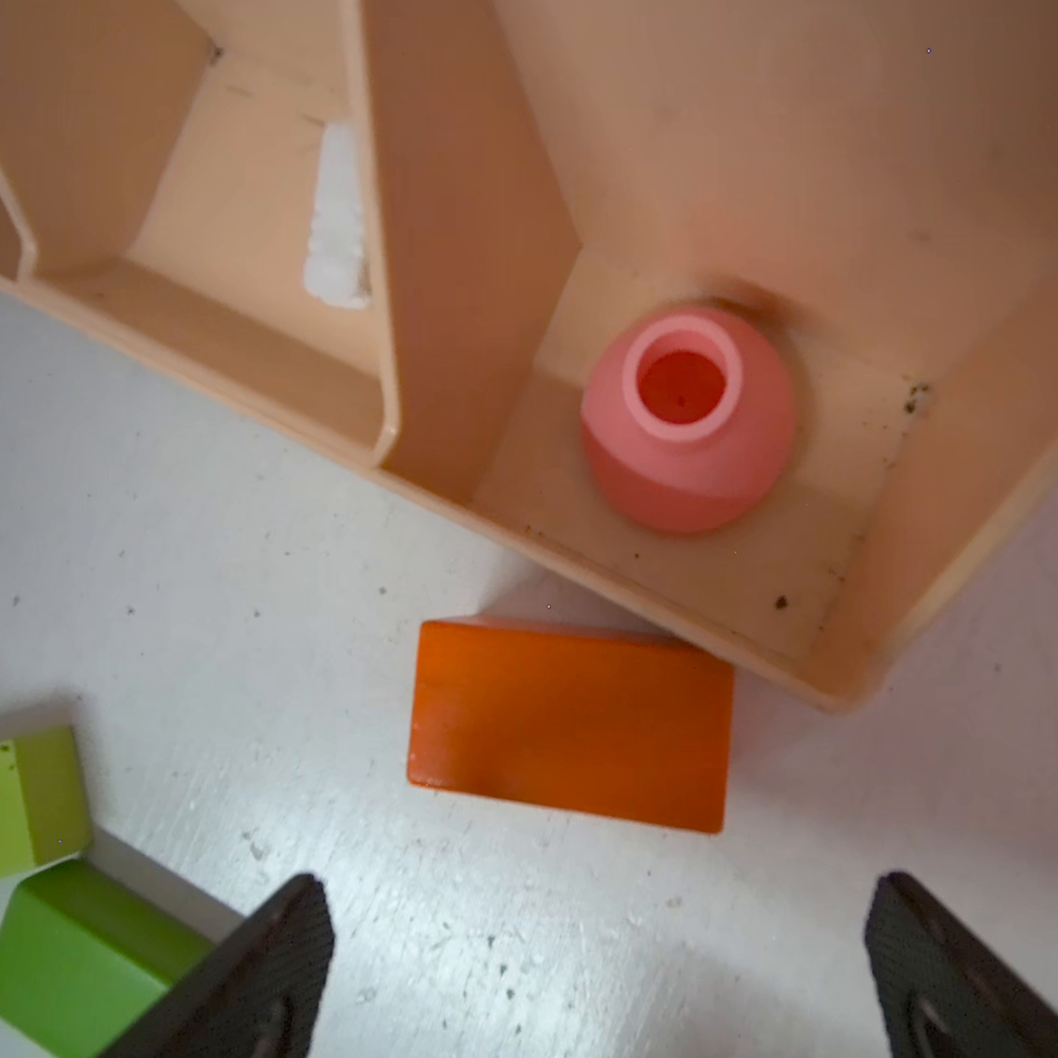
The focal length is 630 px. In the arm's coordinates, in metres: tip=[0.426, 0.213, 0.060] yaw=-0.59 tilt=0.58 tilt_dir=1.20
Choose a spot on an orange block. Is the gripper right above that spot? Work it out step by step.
Orange block: pixel (573, 721)
Where the gripper would land: (644, 812)
Offset right in the picture ≈ -0.011 m
Offset up in the picture ≈ 0.023 m
Picture right, in the arm's axes = (cos(yaw), sin(yaw)) = (cos(-0.59), sin(-0.59)) = (0.831, -0.556)
Picture up, in the arm's axes = (-sin(yaw), cos(yaw)) = (0.556, 0.831)
Move = offset right × picture right + offset up × picture up = -0.011 × (0.831, -0.556) + 0.023 × (0.556, 0.831) = (0.004, 0.025) m
New position = tip + move = (0.426, 0.213) + (0.004, 0.025) = (0.430, 0.238) m
Length of the move = √(0.004² + 0.025²) = 0.025 m
Lined up (within 0.02 m)? 0.025 ≥ 0.02, so no
